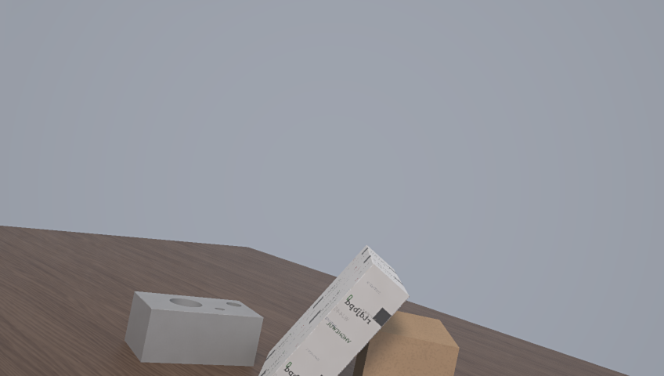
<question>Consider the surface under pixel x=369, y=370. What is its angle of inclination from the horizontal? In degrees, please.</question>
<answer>90°</answer>
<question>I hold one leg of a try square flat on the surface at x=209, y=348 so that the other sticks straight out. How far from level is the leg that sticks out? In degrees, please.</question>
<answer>0°</answer>
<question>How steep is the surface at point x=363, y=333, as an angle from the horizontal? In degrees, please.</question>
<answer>90°</answer>
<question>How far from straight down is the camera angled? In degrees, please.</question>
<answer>90°</answer>
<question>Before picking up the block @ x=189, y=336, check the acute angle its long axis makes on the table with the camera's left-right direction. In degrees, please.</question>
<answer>31°</answer>
